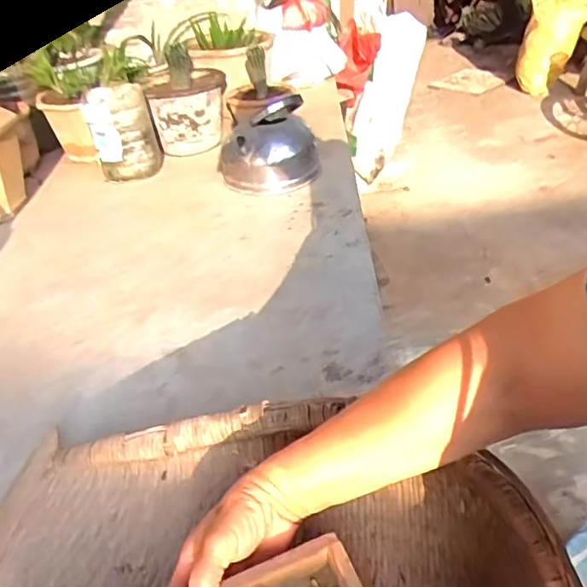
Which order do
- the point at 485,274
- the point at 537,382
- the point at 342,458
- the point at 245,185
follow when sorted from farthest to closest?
the point at 485,274
the point at 245,185
the point at 342,458
the point at 537,382

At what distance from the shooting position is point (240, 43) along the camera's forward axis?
1.458 meters

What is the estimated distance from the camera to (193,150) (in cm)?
138.5

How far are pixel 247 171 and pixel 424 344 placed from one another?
35.44 inches

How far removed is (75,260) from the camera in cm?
100.8

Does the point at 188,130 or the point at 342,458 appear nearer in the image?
the point at 342,458

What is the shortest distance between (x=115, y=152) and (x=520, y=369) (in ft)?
3.538

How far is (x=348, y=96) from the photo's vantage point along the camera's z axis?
2260 millimetres

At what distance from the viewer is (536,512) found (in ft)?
1.353

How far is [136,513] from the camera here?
22.40 inches

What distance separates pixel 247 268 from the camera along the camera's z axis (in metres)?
1.015

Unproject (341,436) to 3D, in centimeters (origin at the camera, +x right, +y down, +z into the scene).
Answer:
(3.6, 10.7, 42.4)

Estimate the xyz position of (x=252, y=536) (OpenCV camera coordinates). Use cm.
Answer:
(-3.1, 18.4, 42.7)

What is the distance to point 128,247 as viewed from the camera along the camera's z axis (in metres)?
1.032

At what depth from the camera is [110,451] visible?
1.923 feet

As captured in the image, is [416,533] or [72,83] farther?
[72,83]

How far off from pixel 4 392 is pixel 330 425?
547 millimetres

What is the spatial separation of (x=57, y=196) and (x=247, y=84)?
57.3 centimetres

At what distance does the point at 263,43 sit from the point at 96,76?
42.5cm

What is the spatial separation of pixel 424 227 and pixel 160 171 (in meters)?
1.513

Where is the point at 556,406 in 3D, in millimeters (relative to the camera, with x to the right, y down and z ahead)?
(164, 70, 351)

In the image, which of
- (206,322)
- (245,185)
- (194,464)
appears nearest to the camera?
(194,464)
